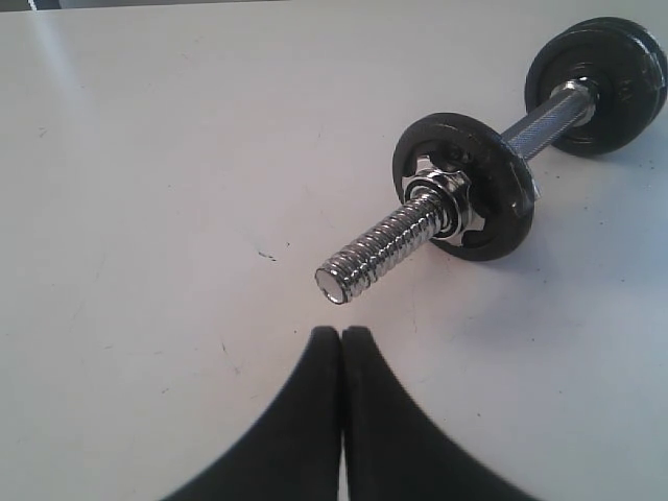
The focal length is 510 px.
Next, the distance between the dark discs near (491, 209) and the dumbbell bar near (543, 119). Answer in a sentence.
Measured point to point, the dark discs near (491, 209) and the dumbbell bar near (543, 119) are 9.0 cm apart.

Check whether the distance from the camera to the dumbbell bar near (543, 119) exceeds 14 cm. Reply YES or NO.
YES

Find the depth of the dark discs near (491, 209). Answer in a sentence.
The distance from the camera to the dark discs near (491, 209) is 27.4 cm.

